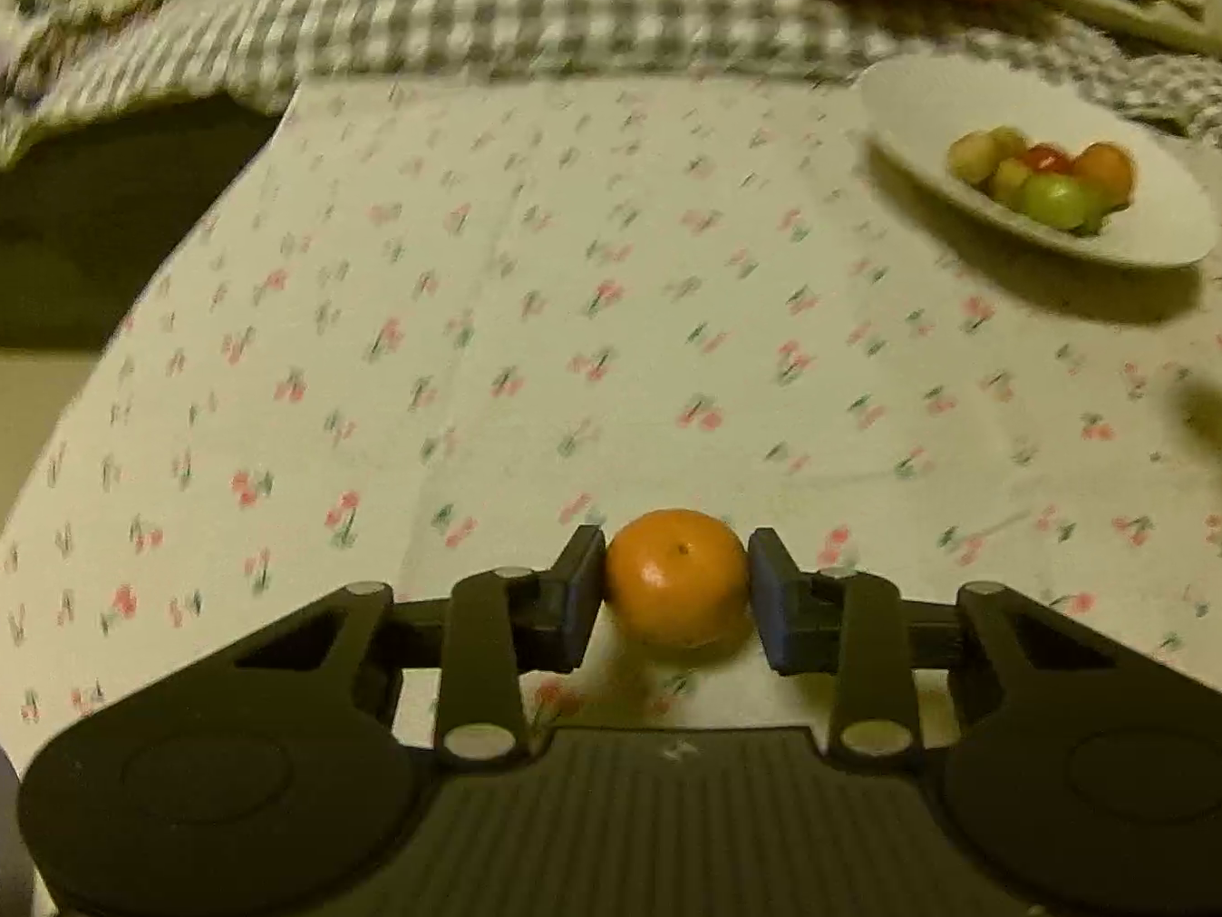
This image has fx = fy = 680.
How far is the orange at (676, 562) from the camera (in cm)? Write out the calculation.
Actual size ≈ 3.1 cm
Edges: (676, 509), (676, 648)
Size in the image = 648 - 509 = 139 px
Depth = focal length * actual size / size in the image = 680 * 3.1 / 139 = 15.2 cm
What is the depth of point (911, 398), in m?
0.228
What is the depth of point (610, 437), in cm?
21.7
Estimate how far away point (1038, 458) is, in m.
0.212
